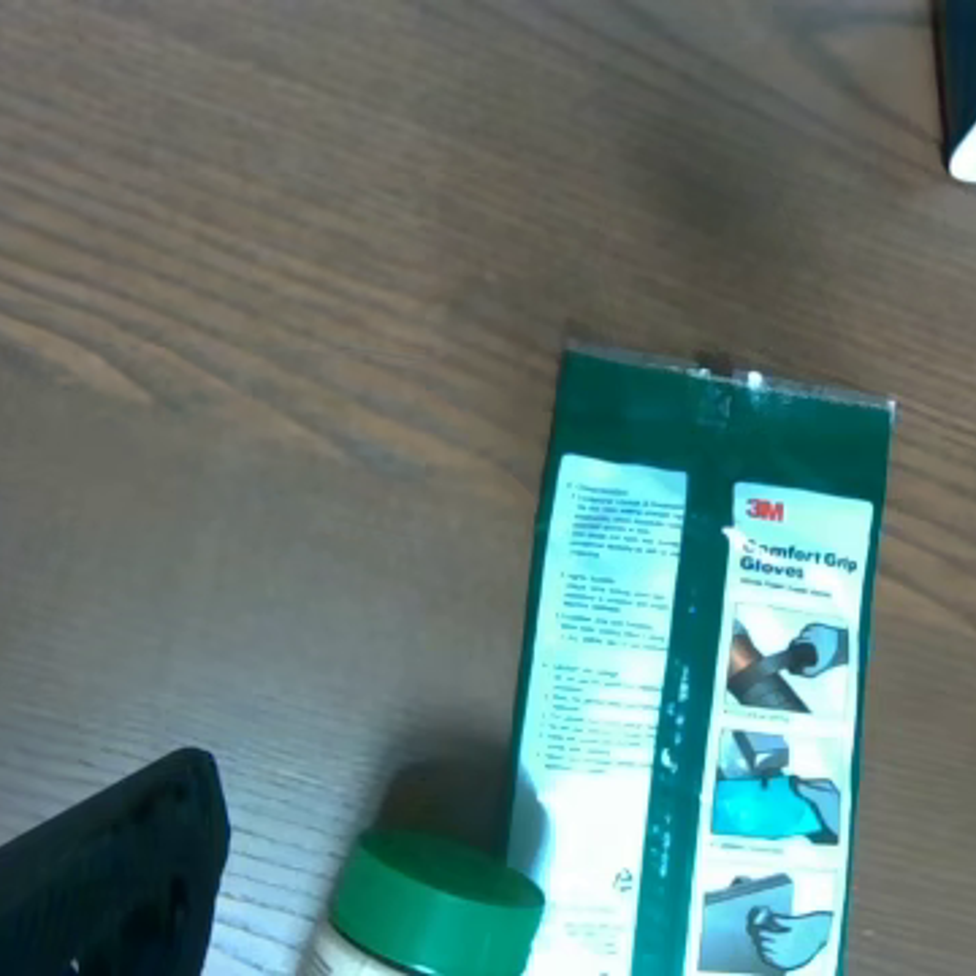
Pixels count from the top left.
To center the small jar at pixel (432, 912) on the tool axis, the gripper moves 0.050 meters left and 0.150 meters down.
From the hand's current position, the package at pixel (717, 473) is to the right.
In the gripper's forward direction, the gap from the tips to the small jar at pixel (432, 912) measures 0.103 meters.
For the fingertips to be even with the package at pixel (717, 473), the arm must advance 0.248 meters.
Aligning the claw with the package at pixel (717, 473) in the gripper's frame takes 0.044 meters right and 0.077 meters down.
